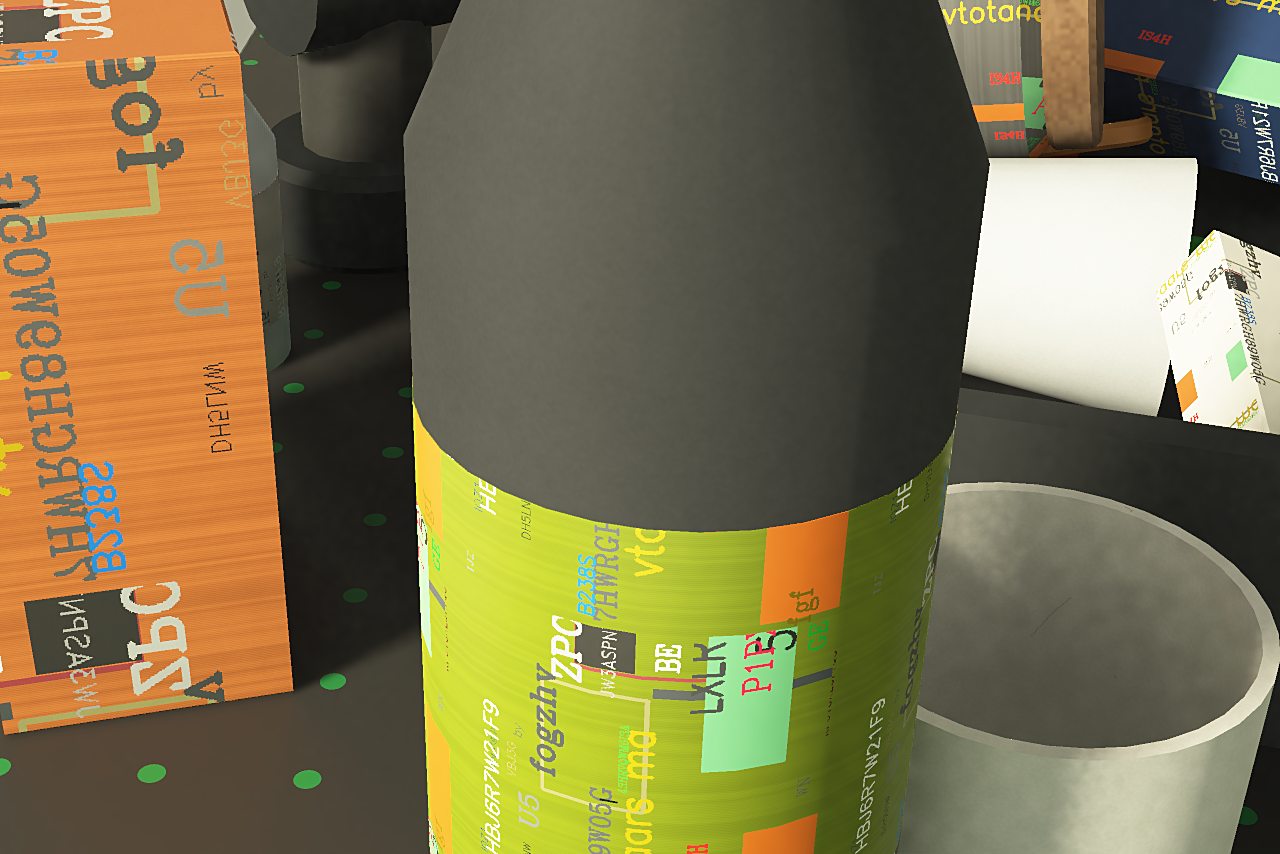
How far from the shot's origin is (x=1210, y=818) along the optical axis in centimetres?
32.5

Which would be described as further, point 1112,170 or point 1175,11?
point 1175,11

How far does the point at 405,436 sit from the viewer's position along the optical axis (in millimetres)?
535

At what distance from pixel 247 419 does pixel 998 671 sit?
16.9cm

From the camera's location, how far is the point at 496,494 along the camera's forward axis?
0.779ft

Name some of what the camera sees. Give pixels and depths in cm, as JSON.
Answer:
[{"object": "mug", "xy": [1083, 669], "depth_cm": 39.2}]

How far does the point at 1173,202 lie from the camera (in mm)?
506

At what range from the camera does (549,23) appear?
0.701 feet

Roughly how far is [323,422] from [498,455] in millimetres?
315

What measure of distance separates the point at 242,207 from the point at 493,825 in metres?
0.16

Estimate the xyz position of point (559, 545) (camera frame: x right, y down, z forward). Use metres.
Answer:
(-0.010, 0.015, 0.235)

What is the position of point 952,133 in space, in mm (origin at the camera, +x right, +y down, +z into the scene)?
(38, -35, 226)

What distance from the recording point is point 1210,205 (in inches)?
26.97

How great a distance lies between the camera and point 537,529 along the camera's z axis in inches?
9.28

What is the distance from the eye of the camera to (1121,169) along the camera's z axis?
52.0cm

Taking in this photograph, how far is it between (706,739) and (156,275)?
17.9 centimetres

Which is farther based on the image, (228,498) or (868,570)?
(228,498)

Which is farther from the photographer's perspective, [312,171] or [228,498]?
[312,171]
